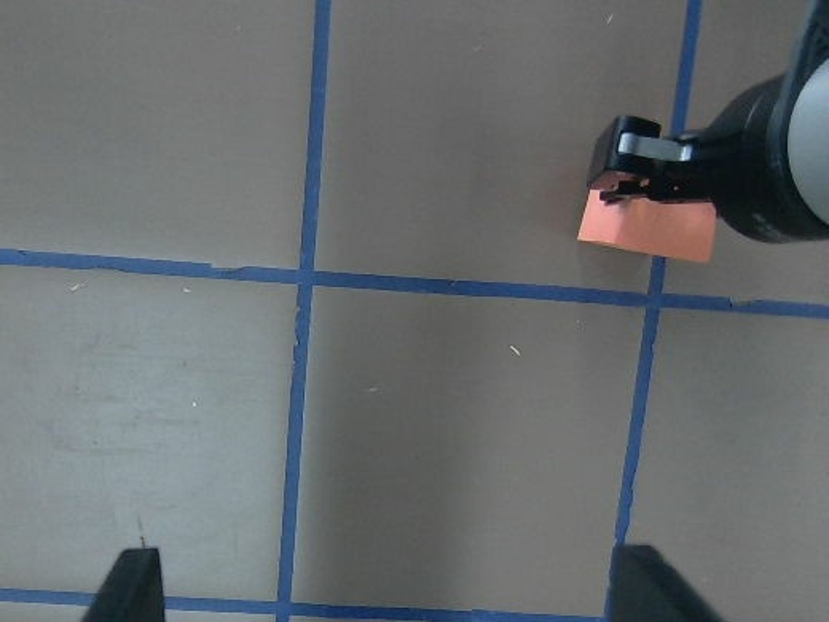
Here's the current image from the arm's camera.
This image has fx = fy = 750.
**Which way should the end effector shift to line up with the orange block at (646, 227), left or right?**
Should be right.

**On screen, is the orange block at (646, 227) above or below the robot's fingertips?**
The orange block at (646, 227) appears above the robot's fingertips in the photo.

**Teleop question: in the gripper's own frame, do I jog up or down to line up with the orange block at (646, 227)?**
It's up.

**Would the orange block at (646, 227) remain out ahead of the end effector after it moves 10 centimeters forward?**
Yes

